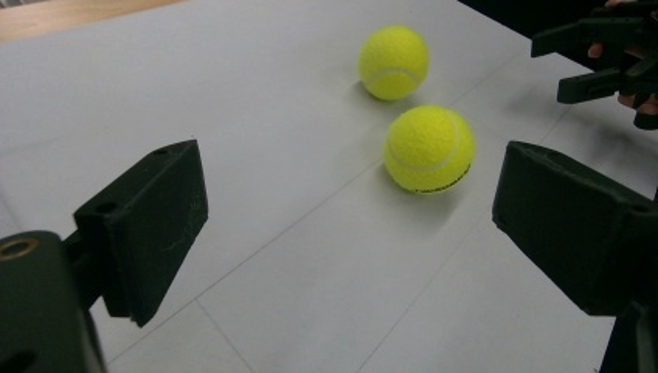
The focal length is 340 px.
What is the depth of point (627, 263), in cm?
6.4
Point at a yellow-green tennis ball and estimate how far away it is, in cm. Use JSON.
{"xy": [393, 58], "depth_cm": 29.2}
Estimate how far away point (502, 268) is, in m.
0.244
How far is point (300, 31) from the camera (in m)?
0.389
